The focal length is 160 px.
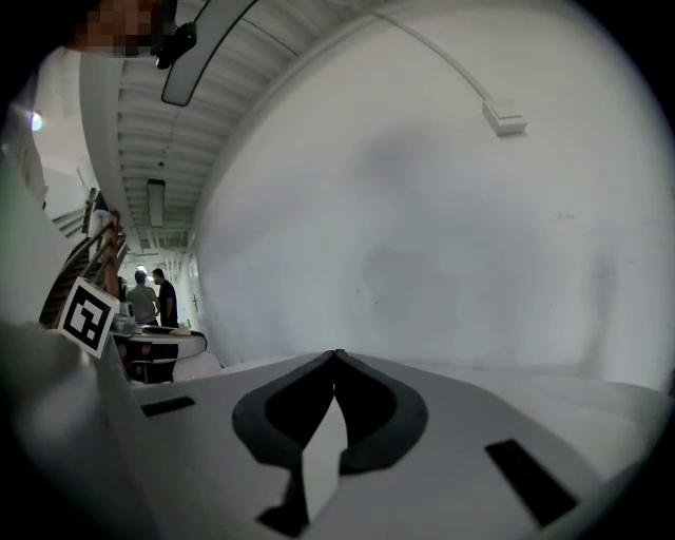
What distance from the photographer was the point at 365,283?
0.438 metres

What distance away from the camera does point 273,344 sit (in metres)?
0.775

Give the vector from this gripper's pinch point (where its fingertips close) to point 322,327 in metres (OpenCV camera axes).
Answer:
(-0.046, 0.149, 0.445)

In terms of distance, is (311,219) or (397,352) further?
(311,219)

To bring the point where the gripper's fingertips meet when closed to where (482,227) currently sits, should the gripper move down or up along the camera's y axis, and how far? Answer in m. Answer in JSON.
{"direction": "up", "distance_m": 0.146}

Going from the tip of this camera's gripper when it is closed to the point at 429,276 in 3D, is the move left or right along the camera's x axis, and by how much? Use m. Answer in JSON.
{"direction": "right", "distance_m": 0.222}

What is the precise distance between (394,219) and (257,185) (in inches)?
29.35

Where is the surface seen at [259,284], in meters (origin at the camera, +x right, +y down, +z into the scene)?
(-0.401, 0.068, 0.782)

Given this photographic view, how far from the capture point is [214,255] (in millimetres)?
1275

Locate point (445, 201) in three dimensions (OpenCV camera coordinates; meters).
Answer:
(0.243, -0.155, 0.299)

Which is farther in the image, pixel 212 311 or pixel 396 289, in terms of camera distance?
pixel 212 311

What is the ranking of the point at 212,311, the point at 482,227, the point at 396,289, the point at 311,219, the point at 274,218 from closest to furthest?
the point at 482,227, the point at 396,289, the point at 311,219, the point at 274,218, the point at 212,311

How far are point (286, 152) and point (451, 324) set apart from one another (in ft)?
2.798

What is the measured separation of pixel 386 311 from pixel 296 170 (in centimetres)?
60.0

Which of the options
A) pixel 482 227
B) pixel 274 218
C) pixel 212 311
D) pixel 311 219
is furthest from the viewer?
pixel 212 311

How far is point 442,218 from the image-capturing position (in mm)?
308

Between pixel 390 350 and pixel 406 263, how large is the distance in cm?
24.7

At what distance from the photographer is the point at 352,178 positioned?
426 mm

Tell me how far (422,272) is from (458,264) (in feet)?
0.272

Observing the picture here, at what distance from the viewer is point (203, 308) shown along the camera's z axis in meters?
1.980

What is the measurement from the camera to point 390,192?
36.9 centimetres

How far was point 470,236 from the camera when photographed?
0.277 m

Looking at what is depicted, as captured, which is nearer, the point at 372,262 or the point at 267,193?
the point at 372,262

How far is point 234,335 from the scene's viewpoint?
1165 mm

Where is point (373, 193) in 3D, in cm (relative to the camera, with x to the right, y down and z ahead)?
(9.9, -20.9, 39.6)

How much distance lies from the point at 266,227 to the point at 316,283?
39.5 centimetres

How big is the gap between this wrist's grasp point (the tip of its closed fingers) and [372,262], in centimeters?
33.9
